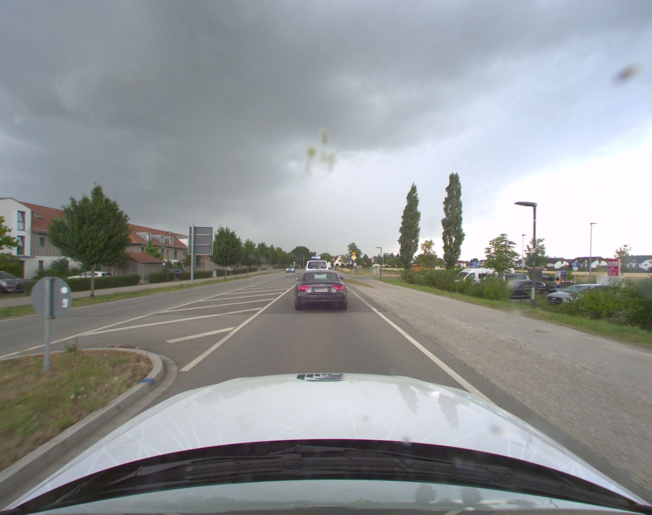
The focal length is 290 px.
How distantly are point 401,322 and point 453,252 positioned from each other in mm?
44722

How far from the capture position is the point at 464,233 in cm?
4765

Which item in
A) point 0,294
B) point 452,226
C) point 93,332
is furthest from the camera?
point 452,226

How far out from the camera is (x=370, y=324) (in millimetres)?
7264

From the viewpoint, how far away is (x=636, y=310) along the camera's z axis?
10.6 meters

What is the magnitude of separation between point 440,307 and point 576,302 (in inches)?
275

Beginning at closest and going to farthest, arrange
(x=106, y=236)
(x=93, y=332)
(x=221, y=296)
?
(x=93, y=332), (x=221, y=296), (x=106, y=236)

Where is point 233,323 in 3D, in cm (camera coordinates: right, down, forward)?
(-247, 173, 752)

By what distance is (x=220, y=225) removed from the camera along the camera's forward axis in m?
41.2

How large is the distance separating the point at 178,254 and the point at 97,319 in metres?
67.7

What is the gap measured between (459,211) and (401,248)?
10640 mm

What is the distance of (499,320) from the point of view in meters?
8.98

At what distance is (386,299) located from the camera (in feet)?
42.5

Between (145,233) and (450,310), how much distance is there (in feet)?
202

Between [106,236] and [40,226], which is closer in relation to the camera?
[106,236]

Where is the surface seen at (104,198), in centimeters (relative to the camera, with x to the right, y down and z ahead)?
(-1410, -366, 1790)

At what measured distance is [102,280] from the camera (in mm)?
25086

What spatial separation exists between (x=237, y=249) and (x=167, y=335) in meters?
35.2

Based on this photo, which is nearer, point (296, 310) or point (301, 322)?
point (301, 322)

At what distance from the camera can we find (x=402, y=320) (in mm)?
7780

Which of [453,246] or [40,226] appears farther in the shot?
[453,246]

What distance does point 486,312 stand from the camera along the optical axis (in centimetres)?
1063

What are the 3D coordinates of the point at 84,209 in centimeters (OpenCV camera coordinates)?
(-1455, -284, 1688)
